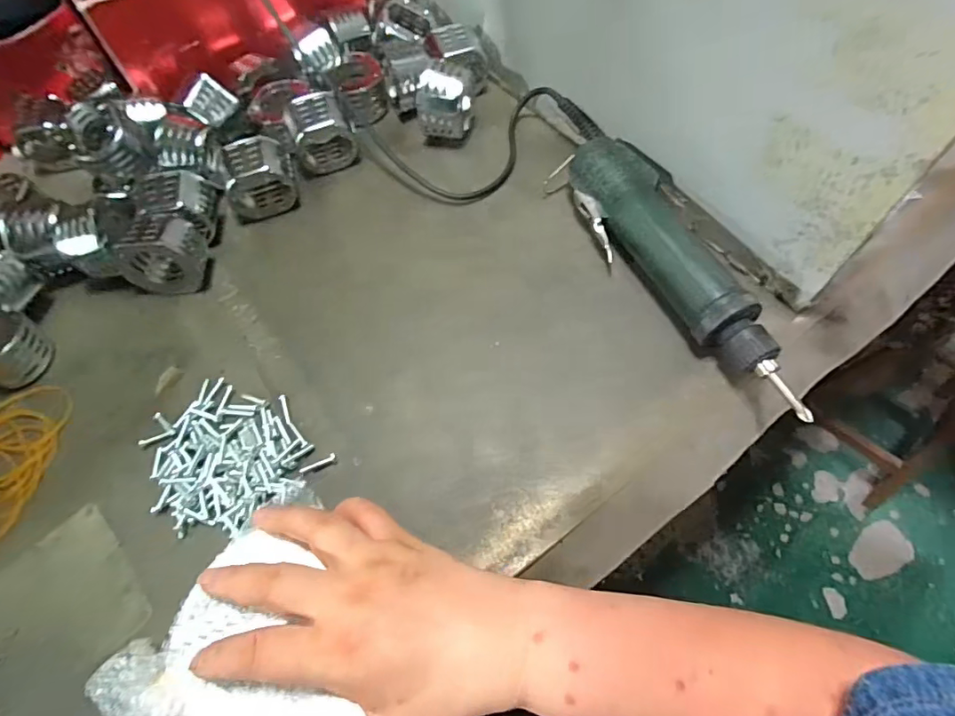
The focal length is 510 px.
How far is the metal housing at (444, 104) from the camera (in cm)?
43.9
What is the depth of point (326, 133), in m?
0.412
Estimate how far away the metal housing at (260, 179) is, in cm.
41.7
